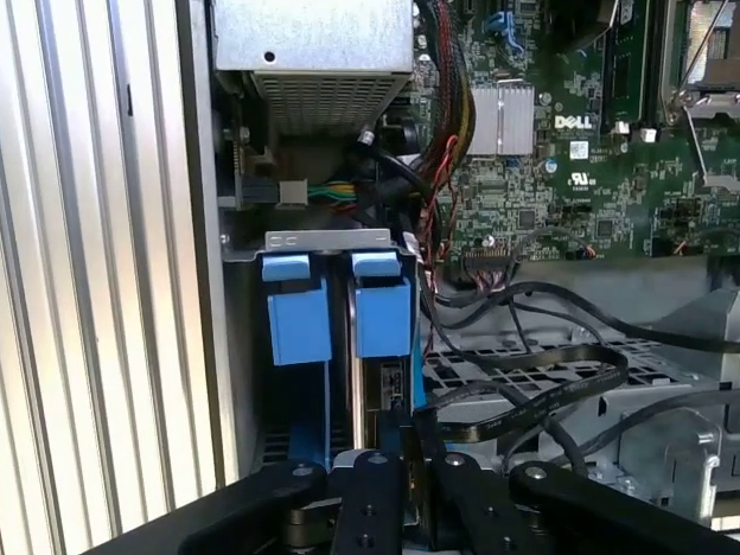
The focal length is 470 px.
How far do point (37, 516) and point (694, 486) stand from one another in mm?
382

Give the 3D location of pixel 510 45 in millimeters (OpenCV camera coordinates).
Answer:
(86, -142, 289)

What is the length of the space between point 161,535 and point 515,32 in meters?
0.321

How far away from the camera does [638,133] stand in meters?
0.304

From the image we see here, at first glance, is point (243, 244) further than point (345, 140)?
No

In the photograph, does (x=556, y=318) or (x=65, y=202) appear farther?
(x=556, y=318)

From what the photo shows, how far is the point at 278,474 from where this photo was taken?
100 millimetres

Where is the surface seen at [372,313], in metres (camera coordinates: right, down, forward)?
(0.001, 0.013, 0.172)

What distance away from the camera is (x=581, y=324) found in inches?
13.40

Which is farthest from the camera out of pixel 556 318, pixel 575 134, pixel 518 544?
pixel 556 318

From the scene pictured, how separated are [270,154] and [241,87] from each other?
3.8cm

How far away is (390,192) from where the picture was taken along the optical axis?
9.71 inches

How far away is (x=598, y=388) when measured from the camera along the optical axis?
246 millimetres

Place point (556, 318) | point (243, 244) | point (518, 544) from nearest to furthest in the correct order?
point (518, 544)
point (243, 244)
point (556, 318)

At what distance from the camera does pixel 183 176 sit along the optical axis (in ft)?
0.954

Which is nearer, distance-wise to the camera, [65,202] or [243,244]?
[243,244]

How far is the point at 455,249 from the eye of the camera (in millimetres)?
316

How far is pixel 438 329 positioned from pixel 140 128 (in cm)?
22.7

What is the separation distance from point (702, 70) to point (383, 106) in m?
0.258

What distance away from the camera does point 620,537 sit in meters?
0.081

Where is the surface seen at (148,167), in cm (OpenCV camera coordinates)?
(-13.6, -6.8, 28.8)

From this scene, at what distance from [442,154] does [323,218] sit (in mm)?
70

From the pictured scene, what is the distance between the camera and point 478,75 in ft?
0.985
